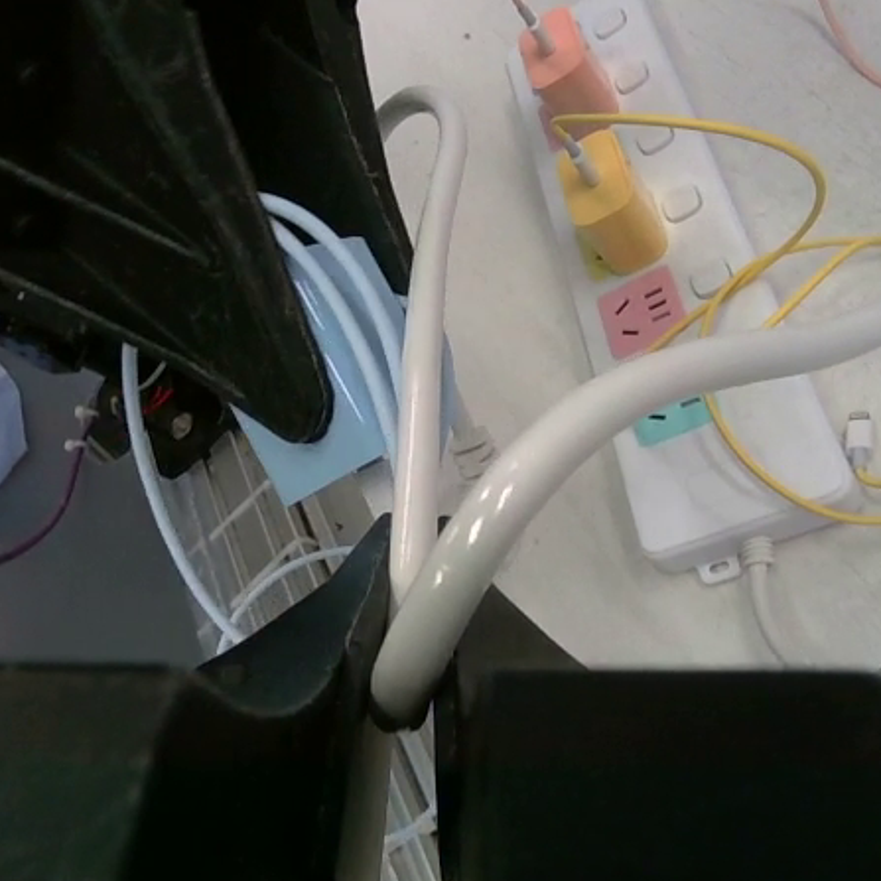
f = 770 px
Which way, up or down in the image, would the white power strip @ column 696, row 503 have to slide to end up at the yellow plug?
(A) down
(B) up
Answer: B
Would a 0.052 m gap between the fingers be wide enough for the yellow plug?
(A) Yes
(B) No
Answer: A
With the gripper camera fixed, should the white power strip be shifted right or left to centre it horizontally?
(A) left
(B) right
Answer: A
